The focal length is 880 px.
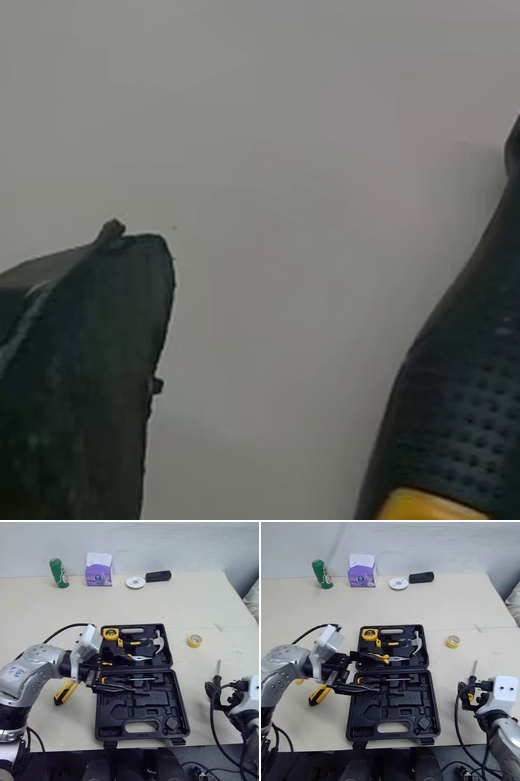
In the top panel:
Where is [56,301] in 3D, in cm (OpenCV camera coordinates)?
(-1.6, 0.3, 7.3)

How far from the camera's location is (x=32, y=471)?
0.217 feet

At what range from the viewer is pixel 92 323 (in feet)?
0.258

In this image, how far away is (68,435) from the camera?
0.072m

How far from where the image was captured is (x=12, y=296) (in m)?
0.072

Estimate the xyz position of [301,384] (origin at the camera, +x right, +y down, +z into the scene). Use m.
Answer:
(0.006, 0.018, 0.128)

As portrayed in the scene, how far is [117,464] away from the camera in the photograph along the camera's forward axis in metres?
0.080

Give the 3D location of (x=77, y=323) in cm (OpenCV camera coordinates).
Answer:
(-1.5, 0.5, 7.6)

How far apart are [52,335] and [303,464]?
0.193 feet

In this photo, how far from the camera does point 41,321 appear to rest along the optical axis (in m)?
0.070

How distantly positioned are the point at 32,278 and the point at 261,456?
0.056 metres

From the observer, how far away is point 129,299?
88 millimetres

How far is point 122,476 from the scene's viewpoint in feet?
0.267

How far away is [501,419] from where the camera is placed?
10.9cm
